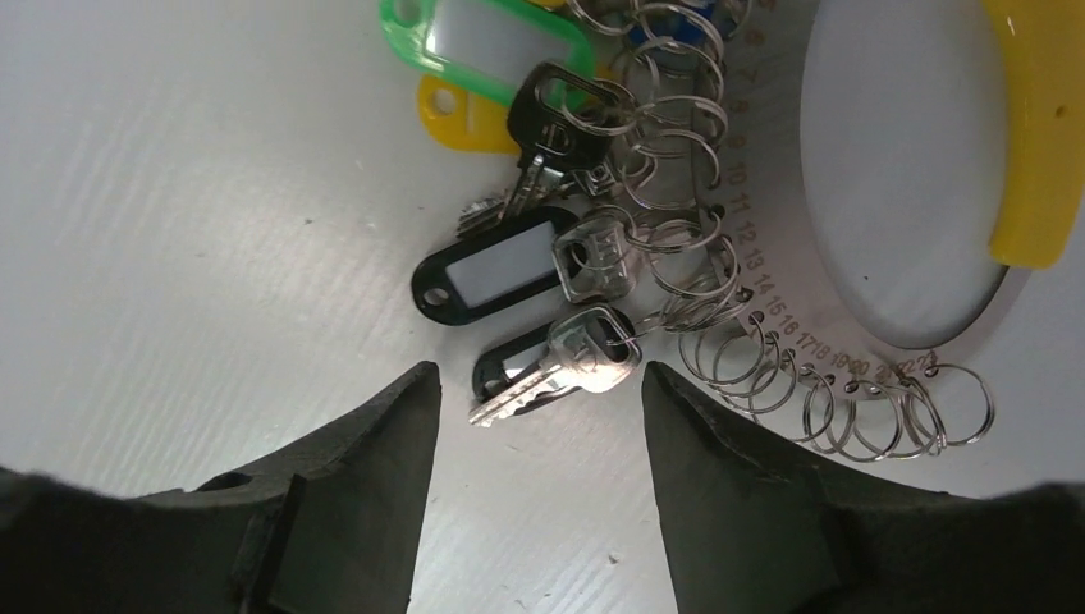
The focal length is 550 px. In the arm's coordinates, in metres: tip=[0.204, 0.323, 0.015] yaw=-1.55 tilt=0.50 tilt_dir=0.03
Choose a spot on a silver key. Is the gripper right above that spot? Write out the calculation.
Silver key: at (589, 361)
Spot straight below the gripper: (540, 362)
Offset right in the picture ≈ 0.014 m
Offset up in the picture ≈ 0.002 m
Picture right, in the arm's axes = (cos(yaw), sin(yaw)) = (cos(-1.55), sin(-1.55)) = (0.021, -1.000)
Picture up, in the arm's axes = (-sin(yaw), cos(yaw)) = (1.000, 0.021)
Move = offset right * picture right + offset up * picture up = 0.014 * (0.021, -1.000) + 0.002 * (1.000, 0.021) = (0.002, -0.014) m
Goal = tip + move = (0.204, 0.323) + (0.002, -0.014) = (0.206, 0.309) m
Distance to move = sqrt(0.002^2 + (-0.014)^2) = 0.014 m
Lined up (within 0.02 m)? 0.014 < 0.02, so yes
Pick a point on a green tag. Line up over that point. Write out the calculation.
Green tag: at (476, 41)
Spot straight below the gripper: (540, 362)
Offset right in the picture ≈ -0.013 m
Offset up in the picture ≈ 0.081 m
Picture right, in the arm's axes = (cos(yaw), sin(yaw)) = (cos(-1.55), sin(-1.55)) = (0.021, -1.000)
Picture up, in the arm's axes = (-sin(yaw), cos(yaw)) = (1.000, 0.021)
Move = offset right * picture right + offset up * picture up = -0.013 * (0.021, -1.000) + 0.081 * (1.000, 0.021) = (0.081, 0.015) m
Goal = tip + move = (0.204, 0.323) + (0.081, 0.015) = (0.285, 0.338) m
Distance to move = sqrt(0.081^2 + 0.015^2) = 0.082 m
Lined up before the move (within 0.02 m)? 0.082 >= 0.02, so no
